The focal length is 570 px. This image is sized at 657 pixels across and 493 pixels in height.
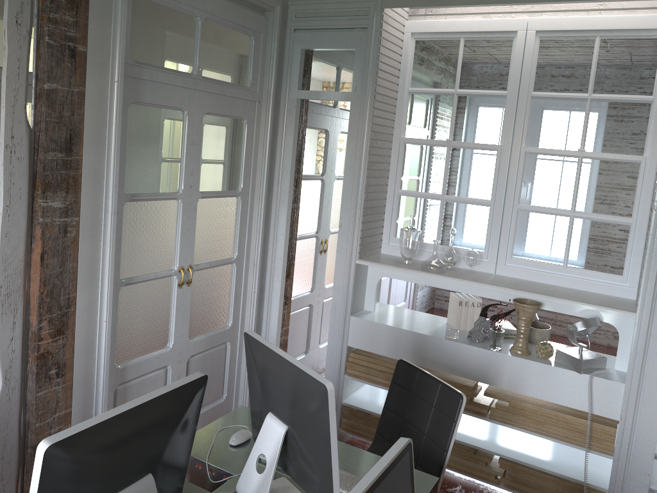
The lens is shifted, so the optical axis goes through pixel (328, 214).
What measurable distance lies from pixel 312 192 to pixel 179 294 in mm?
1456

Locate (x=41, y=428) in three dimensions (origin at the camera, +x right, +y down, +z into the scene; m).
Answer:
(-1.21, 0.90, 2.39)

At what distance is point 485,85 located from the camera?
332cm

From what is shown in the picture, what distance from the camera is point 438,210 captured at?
3.50m

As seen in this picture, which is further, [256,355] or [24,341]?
[24,341]

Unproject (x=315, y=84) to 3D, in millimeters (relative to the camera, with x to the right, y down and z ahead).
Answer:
(-77, -804, 3506)

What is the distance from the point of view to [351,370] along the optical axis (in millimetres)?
3445

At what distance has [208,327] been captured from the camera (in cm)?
337

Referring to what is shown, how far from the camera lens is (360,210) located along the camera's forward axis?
11.0 feet

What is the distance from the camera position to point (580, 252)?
312 centimetres

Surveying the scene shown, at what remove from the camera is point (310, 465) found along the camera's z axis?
64.6 inches

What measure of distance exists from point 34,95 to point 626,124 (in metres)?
2.82

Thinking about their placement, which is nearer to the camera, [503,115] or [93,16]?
[93,16]

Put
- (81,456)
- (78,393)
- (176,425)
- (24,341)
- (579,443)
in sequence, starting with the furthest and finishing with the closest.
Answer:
(579,443) > (78,393) > (24,341) > (176,425) > (81,456)

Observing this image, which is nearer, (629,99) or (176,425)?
(176,425)

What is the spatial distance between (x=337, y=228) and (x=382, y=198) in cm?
111

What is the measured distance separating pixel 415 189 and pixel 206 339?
1565 millimetres

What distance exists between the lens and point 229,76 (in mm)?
3220

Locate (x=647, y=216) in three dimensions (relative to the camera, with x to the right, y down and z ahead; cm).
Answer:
(165, 1, 293)

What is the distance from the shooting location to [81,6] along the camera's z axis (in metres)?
2.28

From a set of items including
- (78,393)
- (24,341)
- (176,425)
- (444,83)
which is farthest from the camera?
(444,83)

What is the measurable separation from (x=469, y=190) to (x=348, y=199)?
732 mm

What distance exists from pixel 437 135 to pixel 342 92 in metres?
0.64
